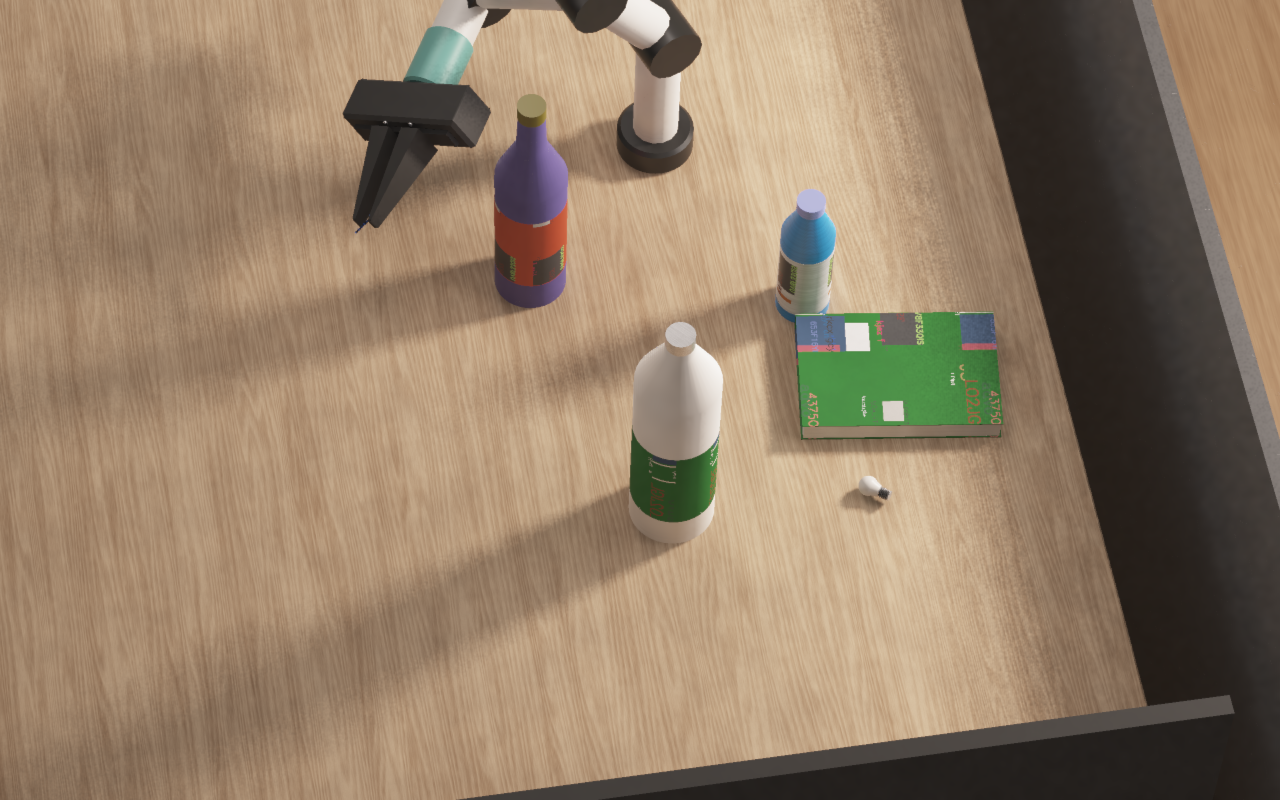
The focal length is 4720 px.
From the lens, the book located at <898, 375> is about 4.92m away.
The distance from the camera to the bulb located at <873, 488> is 4.85m.
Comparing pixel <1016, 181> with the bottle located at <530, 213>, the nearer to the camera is the bottle located at <530, 213>.
